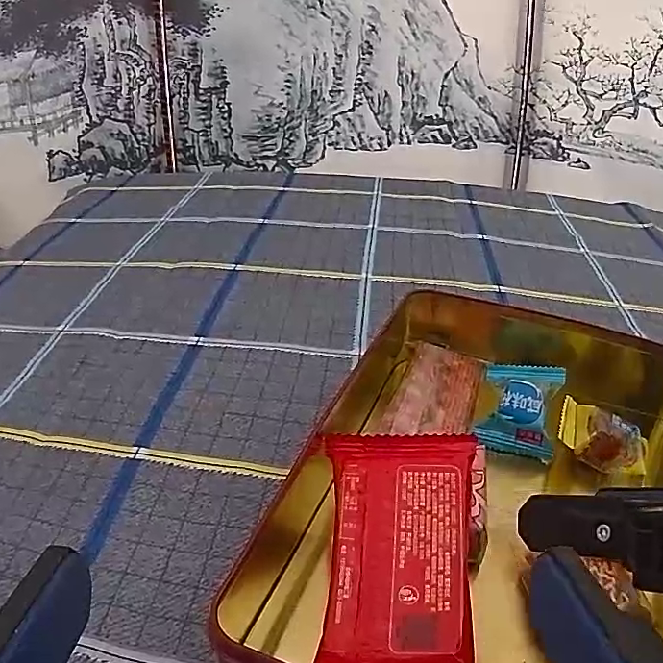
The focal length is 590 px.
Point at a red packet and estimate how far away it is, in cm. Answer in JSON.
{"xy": [397, 641], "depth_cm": 18.9}
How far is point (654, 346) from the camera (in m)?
0.29
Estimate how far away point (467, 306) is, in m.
0.32
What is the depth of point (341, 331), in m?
0.39
